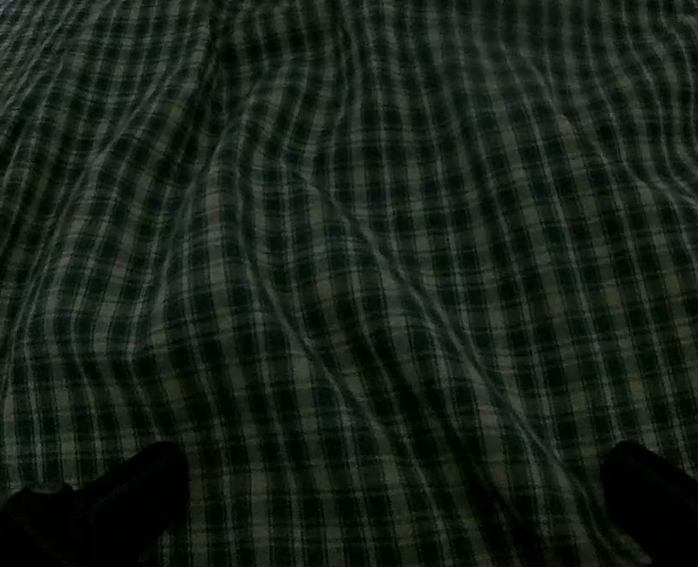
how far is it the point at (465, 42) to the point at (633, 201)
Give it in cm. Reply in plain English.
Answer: Between the point at (465, 42) and the point at (633, 201), the distance is 8.9 centimetres.
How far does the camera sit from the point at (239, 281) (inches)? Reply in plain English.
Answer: The range from the camera to the point at (239, 281) is 5.9 inches.
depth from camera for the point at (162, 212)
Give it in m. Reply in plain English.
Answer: The camera sees the point at (162, 212) at a depth of 0.177 metres.
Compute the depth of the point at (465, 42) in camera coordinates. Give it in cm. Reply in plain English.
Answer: The camera is separated from the point at (465, 42) by 21.1 centimetres.
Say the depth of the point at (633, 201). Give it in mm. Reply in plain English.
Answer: Relative to the camera, the point at (633, 201) sits at a depth of 160 millimetres.
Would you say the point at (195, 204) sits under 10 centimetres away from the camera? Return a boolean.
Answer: false
